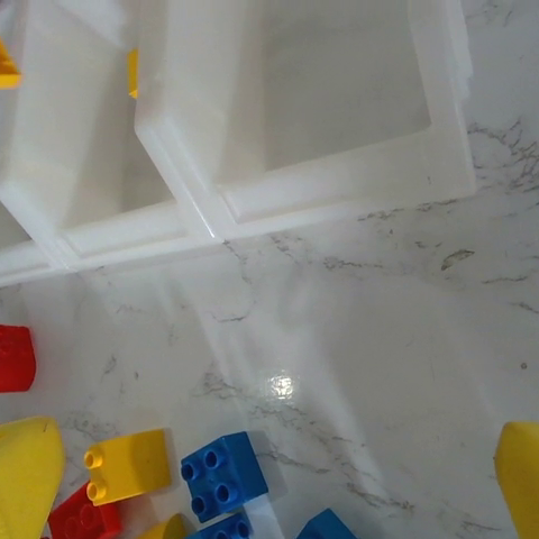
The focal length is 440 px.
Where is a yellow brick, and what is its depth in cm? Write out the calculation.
Location: (128, 466)
Edge pixels: (90, 476), (166, 457)
Apparent span = sqrt((166 - 90)^2 + (476 - 457)^2) = 78 px
True span ≈ 4.1 cm
Depth = focal length * true span / apparent span = 440 * 4.1 / 78 = 23.1 cm
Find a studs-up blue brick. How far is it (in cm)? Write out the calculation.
Location: (224, 477)
Edge pixels: (188, 489), (256, 461)
Apparent span = sqrt((256 - 188)^2 + (489 - 461)^2) = 74 px
True span ≈ 3.6 cm
Depth = focal length * true span / apparent span = 440 * 3.6 / 74 = 21.4 cm
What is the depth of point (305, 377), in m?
0.22
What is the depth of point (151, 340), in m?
0.28
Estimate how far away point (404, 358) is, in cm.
19.4
